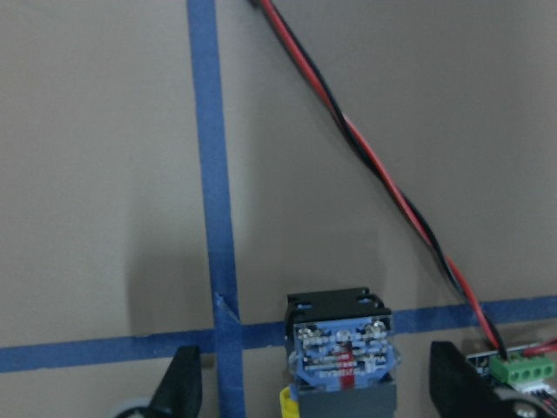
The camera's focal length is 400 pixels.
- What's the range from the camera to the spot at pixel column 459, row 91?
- Depth: 15.2 cm.
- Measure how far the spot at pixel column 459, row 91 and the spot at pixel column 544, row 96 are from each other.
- 3.4 cm or so.
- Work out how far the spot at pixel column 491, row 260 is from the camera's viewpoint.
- Around 16.1 cm.
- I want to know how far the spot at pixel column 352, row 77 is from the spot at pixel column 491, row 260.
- Around 9.1 cm, point to point.
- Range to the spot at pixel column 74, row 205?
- 14.8 cm.
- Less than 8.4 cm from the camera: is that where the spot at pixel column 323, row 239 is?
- No.
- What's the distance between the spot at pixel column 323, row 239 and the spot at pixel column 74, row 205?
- Somewhere around 9.3 cm.
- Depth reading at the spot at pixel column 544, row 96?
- It's roughly 15.4 cm from the lens.
